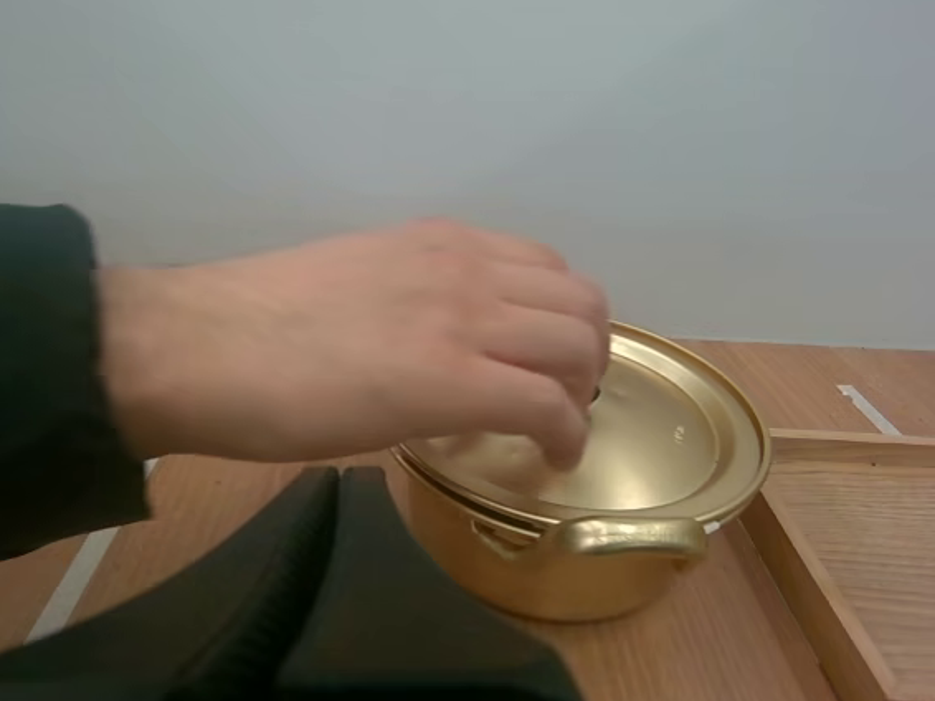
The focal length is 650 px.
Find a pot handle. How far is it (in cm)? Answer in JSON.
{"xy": [679, 539], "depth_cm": 19.5}
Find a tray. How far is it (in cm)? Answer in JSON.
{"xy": [841, 521], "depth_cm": 32.1}
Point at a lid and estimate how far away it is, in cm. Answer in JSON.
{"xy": [679, 440], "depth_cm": 27.0}
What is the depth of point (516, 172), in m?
0.44
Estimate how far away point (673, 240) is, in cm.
46.4
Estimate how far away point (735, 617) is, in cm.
27.8
